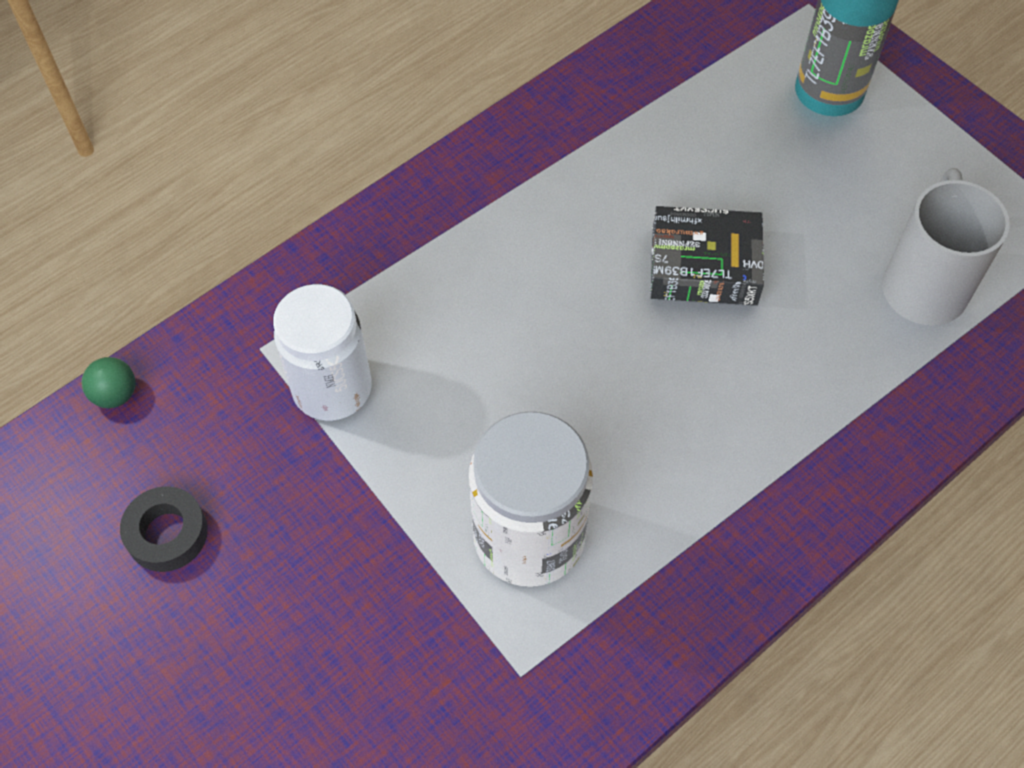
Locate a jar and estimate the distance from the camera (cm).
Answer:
(322,352), 90.0 cm

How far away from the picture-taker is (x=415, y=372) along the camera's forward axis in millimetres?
1010

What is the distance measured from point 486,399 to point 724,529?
0.207m

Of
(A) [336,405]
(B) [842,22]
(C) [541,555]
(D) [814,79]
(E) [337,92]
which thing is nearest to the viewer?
(C) [541,555]

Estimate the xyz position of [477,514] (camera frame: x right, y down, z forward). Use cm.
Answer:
(-2.3, 8.7, 85.6)

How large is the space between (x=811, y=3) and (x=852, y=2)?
0.619 ft

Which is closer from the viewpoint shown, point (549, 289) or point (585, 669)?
point (585, 669)

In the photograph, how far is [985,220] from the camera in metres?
0.991

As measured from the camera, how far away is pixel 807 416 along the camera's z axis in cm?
99.1

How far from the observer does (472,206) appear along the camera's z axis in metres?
1.091

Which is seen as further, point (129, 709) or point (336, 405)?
point (336, 405)

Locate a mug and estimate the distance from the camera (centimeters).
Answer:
(936,270), 96.9 centimeters

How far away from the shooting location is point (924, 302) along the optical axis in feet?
3.300

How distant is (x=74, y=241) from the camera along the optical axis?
217.0cm

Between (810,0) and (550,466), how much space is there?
615mm

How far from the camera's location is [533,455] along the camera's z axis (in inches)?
32.81

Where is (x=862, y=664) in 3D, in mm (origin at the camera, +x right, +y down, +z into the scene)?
(496, 397, 1815)

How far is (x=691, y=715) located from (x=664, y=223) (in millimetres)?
390

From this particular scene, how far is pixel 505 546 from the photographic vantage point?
0.861 m
